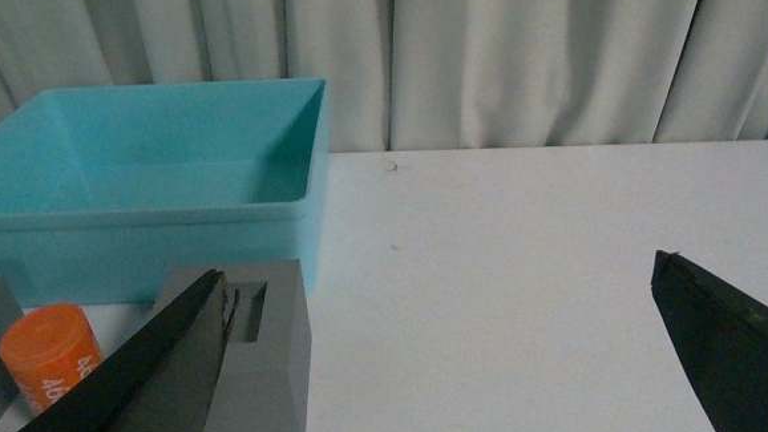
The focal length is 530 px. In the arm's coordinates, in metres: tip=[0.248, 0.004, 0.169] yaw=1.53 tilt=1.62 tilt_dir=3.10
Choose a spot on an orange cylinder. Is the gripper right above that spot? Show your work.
Orange cylinder: at (49, 348)
Spot straight below the gripper: below the image
Offset right in the image ≈ -0.202 m
Offset up in the image ≈ 0.135 m
Image right, in the arm's axes = (cos(yaw), sin(yaw)) = (cos(1.53), sin(1.53)) = (0.041, 0.999)
Image up, in the arm's axes = (-sin(yaw), cos(yaw)) = (-0.999, 0.041)
Move = offset right · image right + offset up · image up = -0.202 · (0.041, 0.999) + 0.135 · (-0.999, 0.041) = (-0.143, -0.196) m
Goal = tip + move = (0.248, 0.004) + (-0.143, -0.196) = (0.105, -0.192) m
Distance to move = √((-0.143)² + (-0.196)²) = 0.243 m
Lined up (within 0.02 m)? 0.243 ≥ 0.02, so no
